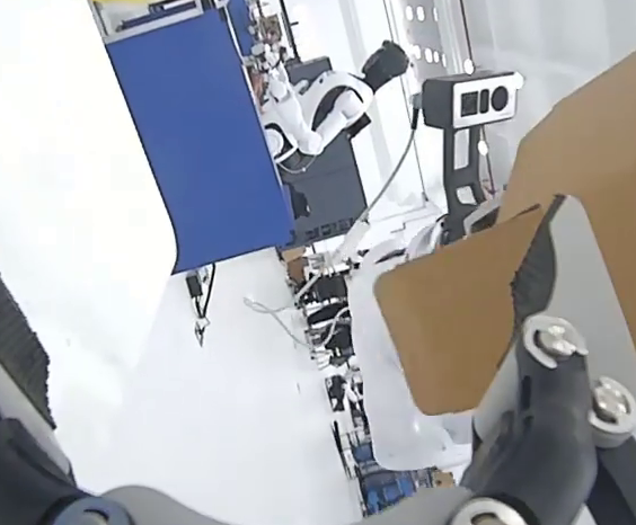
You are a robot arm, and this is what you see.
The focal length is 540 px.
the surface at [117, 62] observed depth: 118.1 centimetres
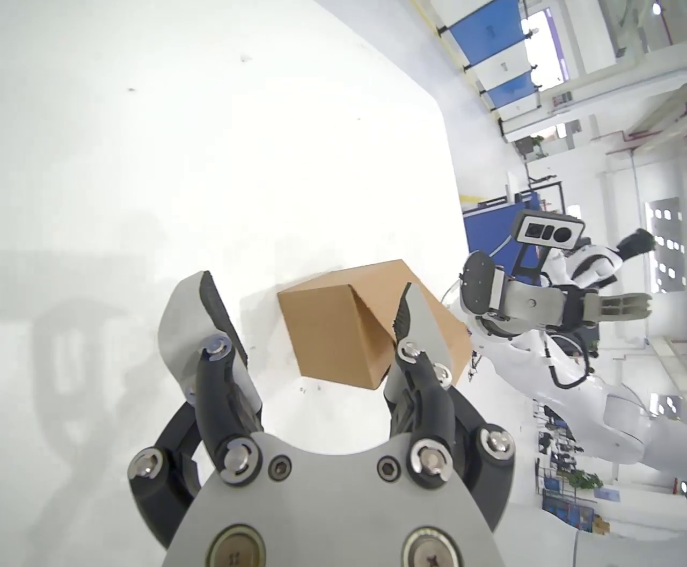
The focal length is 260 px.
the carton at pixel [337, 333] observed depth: 19.1 centimetres
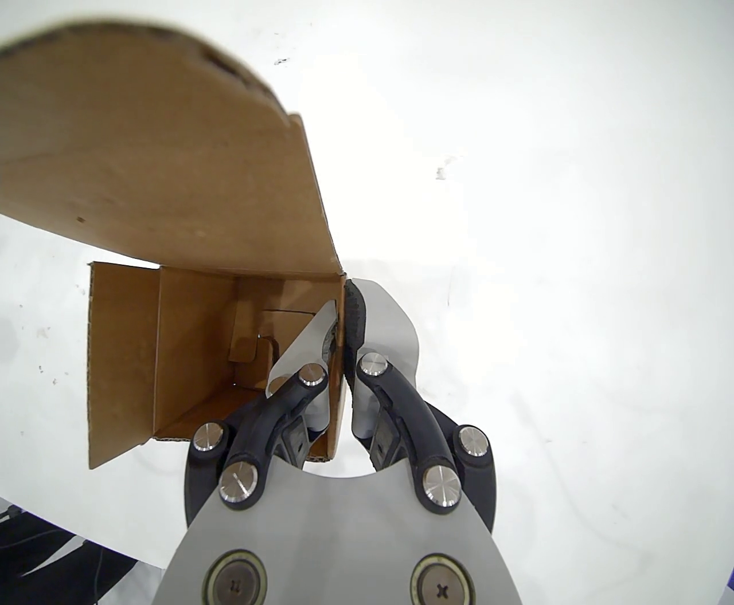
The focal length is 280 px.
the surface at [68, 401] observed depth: 23.5 centimetres
